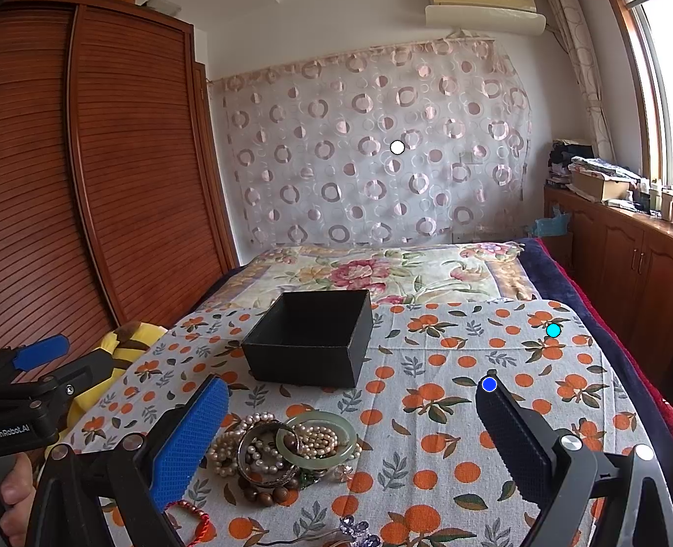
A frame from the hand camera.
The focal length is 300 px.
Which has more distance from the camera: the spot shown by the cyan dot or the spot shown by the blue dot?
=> The spot shown by the cyan dot
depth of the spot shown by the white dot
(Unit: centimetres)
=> About 198.2 cm
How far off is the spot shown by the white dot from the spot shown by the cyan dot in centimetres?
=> About 192.8 cm
